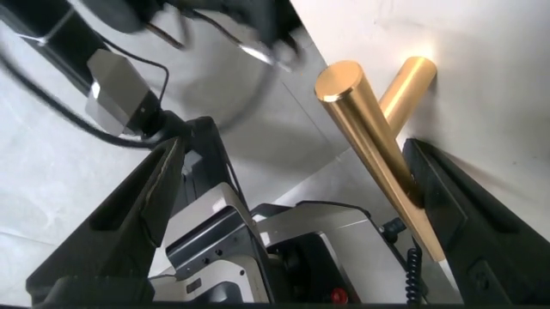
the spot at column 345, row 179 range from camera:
90.7 centimeters.
